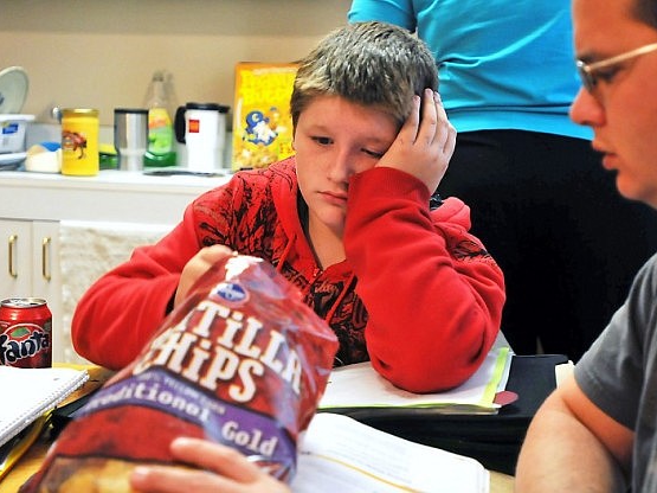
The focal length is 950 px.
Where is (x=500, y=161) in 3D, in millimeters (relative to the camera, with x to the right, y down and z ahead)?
(304, -150, 1683)

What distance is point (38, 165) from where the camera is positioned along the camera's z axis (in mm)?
2991

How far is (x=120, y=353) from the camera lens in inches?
51.2

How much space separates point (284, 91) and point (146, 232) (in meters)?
0.65

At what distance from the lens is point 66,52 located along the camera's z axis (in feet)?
10.9

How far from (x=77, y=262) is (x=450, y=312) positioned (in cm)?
180

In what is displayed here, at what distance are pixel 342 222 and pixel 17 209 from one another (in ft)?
5.88

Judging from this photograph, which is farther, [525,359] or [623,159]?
[525,359]

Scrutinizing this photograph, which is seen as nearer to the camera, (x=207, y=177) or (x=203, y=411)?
(x=203, y=411)

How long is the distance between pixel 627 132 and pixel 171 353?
40 centimetres

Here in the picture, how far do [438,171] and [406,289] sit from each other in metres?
0.20

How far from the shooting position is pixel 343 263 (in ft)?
4.51

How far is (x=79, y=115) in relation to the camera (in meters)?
2.92

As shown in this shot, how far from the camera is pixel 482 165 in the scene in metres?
1.69

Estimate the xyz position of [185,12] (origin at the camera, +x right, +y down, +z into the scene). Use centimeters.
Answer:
(-48, -79, 320)

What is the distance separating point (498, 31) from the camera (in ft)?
5.55

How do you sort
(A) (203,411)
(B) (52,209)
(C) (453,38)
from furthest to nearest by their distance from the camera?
1. (B) (52,209)
2. (C) (453,38)
3. (A) (203,411)

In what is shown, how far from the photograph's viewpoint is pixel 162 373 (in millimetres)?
687

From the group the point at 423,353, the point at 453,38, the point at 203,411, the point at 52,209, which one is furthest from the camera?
the point at 52,209

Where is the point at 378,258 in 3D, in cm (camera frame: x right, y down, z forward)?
(7, 2, 125)

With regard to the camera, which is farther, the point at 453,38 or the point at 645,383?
the point at 453,38

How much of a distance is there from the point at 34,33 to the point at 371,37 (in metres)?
2.26

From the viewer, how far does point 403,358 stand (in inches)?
47.3
